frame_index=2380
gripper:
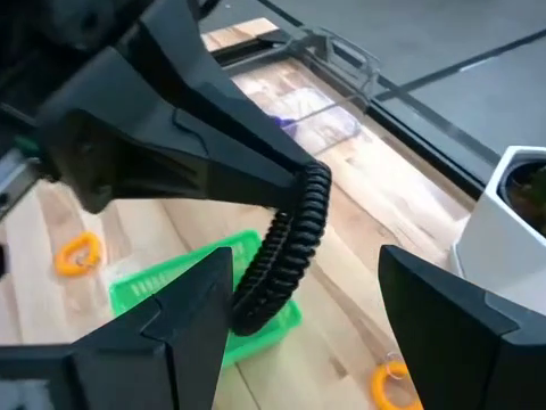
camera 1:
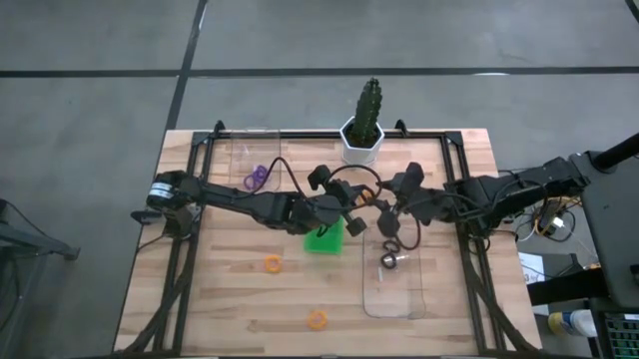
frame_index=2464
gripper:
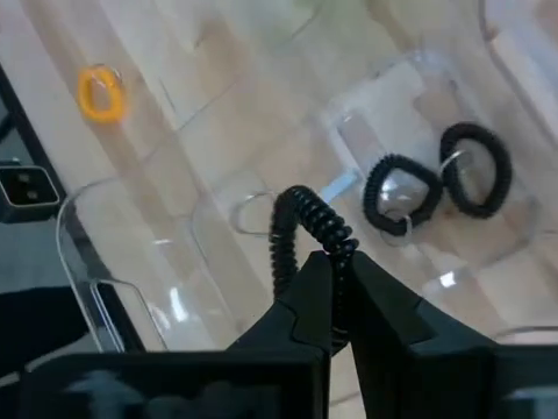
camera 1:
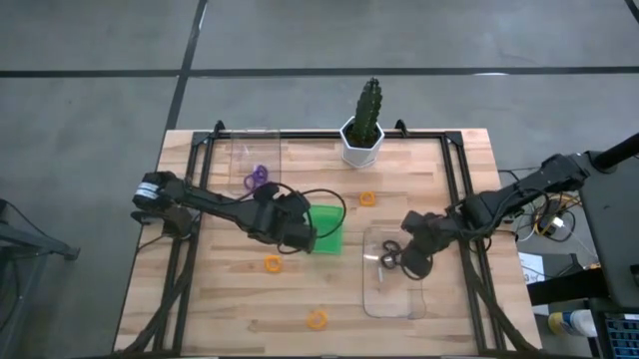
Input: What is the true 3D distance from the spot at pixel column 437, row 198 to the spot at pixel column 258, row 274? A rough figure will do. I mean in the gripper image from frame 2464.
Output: 14 centimetres.
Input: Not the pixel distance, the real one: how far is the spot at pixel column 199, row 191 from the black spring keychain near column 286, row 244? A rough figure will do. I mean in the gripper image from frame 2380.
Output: 4 centimetres.
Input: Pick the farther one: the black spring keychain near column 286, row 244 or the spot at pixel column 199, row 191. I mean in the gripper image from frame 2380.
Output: The spot at pixel column 199, row 191.
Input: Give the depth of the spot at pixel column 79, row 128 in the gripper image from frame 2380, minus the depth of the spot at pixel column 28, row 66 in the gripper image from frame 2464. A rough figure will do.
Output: -30 centimetres.
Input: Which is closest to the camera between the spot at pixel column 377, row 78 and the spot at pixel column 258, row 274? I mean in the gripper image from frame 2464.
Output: The spot at pixel column 377, row 78.
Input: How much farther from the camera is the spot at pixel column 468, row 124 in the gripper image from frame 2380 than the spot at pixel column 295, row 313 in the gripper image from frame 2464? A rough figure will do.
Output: 189 centimetres.
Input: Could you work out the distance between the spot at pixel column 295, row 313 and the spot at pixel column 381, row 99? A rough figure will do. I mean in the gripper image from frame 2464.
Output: 21 centimetres.
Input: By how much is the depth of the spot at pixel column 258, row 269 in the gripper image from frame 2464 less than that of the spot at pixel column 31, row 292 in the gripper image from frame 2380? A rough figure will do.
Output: 12 centimetres.
